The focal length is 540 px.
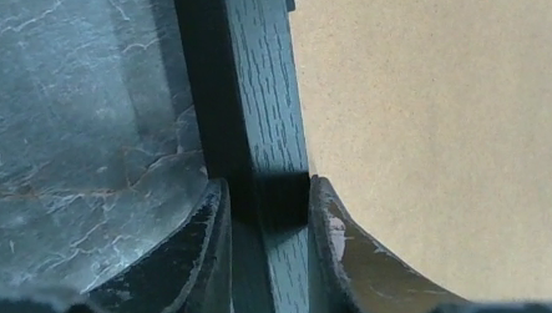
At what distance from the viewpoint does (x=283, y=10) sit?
0.451ft

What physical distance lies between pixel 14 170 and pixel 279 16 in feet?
0.244

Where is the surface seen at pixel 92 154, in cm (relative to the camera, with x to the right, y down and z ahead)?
(-4.6, -0.1, 13.6)

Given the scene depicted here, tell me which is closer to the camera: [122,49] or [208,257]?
[208,257]

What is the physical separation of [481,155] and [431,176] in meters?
0.030

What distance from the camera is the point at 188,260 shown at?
91 mm

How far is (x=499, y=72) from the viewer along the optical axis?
0.680ft

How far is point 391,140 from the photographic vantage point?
0.180 metres

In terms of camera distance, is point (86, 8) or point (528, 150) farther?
point (528, 150)

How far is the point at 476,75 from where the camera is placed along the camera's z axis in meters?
0.200

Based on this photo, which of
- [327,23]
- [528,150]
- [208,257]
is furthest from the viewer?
[528,150]

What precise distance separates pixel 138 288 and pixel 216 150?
72mm

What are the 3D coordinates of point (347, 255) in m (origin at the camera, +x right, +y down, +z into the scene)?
(0.012, 0.017, 0.093)

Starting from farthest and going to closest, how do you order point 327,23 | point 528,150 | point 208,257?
point 528,150 > point 327,23 > point 208,257

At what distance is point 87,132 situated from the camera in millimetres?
134

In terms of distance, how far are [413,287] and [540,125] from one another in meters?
0.185

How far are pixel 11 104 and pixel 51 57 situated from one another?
0.014m

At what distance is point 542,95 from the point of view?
0.755 ft

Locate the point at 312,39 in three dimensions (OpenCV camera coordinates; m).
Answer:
(0.010, -0.034, 0.153)

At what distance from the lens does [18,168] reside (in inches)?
5.00

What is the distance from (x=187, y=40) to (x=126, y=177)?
39 mm

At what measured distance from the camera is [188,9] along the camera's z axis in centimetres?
13.5

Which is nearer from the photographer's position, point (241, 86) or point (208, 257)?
point (208, 257)
